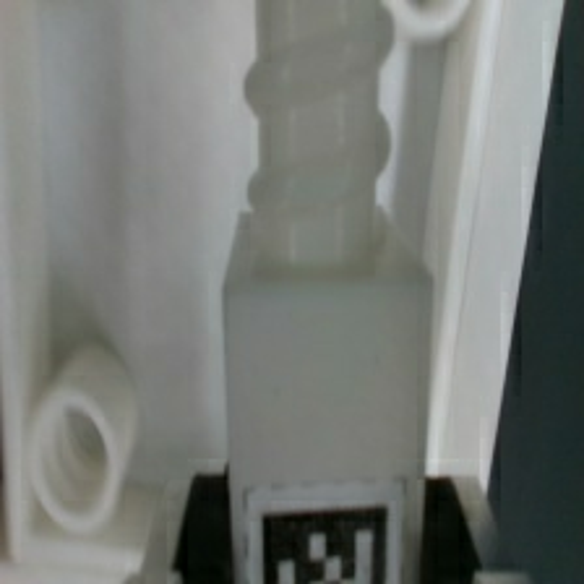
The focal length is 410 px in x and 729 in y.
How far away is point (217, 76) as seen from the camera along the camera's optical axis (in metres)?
0.159

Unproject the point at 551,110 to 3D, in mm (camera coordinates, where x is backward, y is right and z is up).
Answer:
(-170, 105, 41)

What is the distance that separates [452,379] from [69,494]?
15.0cm

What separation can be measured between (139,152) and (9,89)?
0.044 metres

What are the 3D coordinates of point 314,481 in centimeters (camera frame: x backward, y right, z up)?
(-7.2, 0.3, -1.9)

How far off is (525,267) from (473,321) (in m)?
0.040

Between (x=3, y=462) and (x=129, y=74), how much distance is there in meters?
0.100

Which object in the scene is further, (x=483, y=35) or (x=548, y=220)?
(x=548, y=220)

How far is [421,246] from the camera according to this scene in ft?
0.569

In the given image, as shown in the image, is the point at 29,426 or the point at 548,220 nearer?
the point at 29,426

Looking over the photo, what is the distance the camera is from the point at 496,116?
0.154 metres

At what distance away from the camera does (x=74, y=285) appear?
0.168 meters

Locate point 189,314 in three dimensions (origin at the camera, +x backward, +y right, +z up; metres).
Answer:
(-0.173, -0.045, -0.006)

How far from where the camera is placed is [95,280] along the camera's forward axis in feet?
0.551

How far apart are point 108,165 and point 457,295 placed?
13.9 cm

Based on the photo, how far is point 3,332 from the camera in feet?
0.489

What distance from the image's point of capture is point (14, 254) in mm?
149

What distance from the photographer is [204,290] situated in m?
0.172

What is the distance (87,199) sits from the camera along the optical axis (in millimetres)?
163

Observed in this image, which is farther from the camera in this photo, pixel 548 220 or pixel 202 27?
pixel 548 220

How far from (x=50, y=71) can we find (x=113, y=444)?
82 mm
